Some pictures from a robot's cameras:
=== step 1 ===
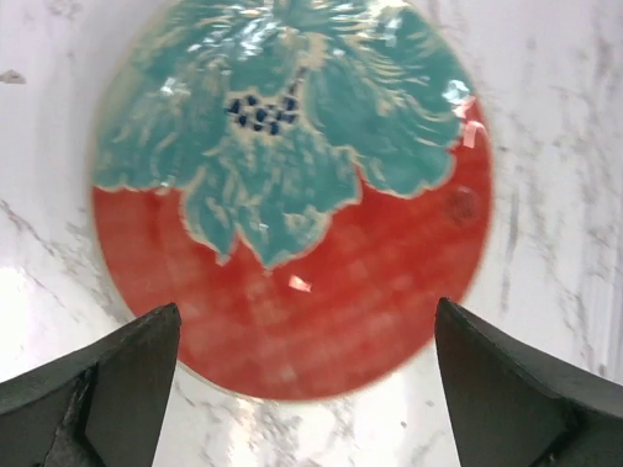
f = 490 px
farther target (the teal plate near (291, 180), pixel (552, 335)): Pixel (552, 335)
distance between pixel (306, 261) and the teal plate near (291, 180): 4.3 cm
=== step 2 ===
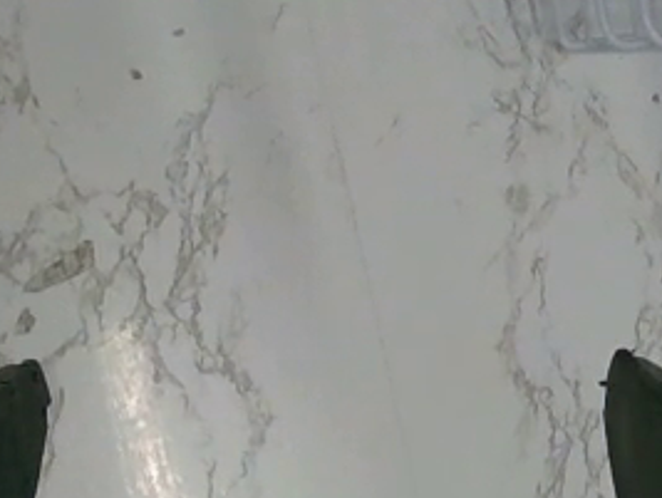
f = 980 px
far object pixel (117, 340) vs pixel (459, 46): Pixel (459, 46)
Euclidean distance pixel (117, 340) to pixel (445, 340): 13.5 cm
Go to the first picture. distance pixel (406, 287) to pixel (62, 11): 21.7 cm
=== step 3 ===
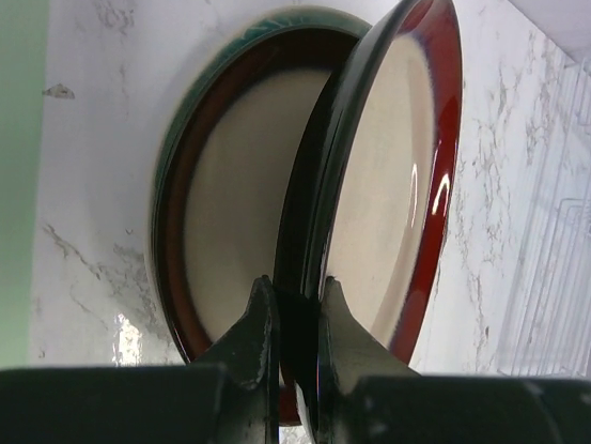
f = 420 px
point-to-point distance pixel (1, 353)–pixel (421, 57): 22.3 cm
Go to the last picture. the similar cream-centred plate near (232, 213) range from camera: 18.0 cm
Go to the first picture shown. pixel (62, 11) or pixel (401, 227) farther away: Pixel (401, 227)
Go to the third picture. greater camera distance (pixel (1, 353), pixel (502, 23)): Pixel (502, 23)
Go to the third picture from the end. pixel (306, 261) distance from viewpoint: 25.6 cm
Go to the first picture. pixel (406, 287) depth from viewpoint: 27.3 cm
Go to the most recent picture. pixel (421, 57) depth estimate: 20.1 cm
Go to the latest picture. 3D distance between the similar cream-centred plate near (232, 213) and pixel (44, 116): 8.2 cm
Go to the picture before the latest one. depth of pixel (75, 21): 32.7 cm
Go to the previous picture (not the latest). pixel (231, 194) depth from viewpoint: 35.2 cm
